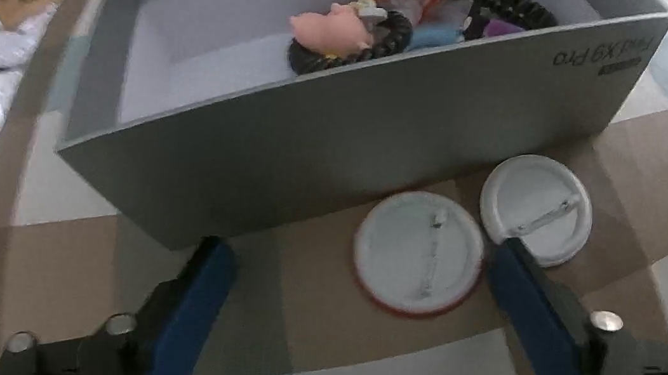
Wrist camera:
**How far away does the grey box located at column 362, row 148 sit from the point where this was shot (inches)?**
4.0

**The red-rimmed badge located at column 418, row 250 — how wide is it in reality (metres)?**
0.041

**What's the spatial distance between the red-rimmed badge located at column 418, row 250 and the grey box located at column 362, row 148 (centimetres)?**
4.0

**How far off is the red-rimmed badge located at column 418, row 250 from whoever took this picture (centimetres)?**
11.9

